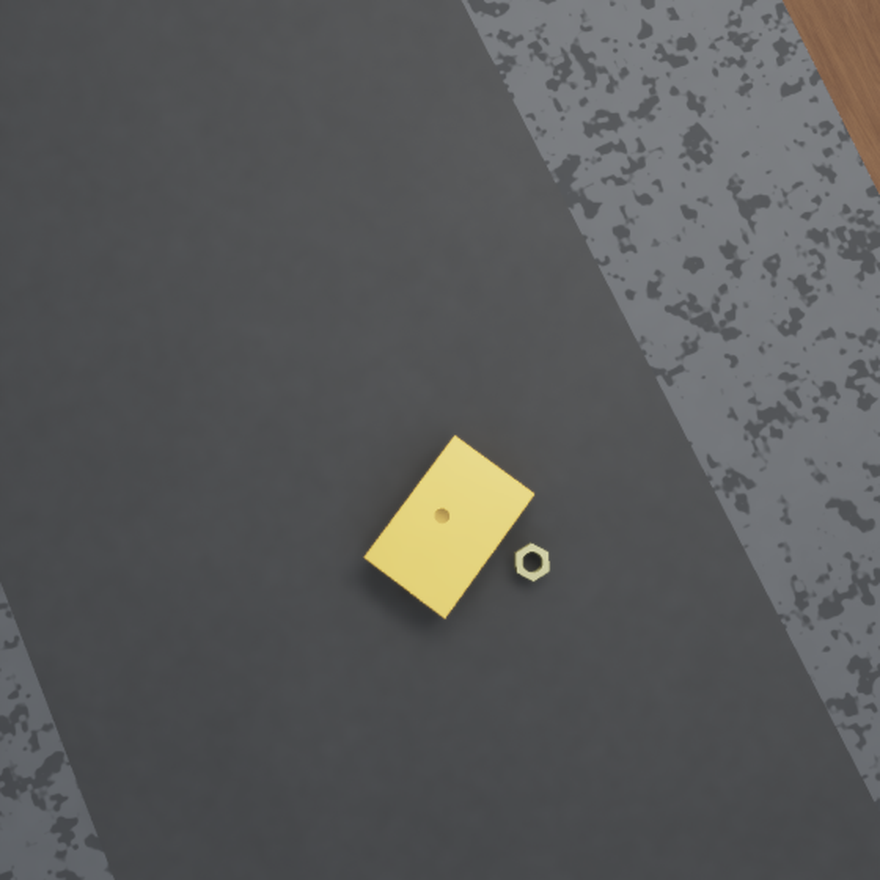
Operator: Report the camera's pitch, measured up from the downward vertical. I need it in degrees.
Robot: 7
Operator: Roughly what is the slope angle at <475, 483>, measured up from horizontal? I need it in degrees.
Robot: 0
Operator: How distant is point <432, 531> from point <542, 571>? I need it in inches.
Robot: 2
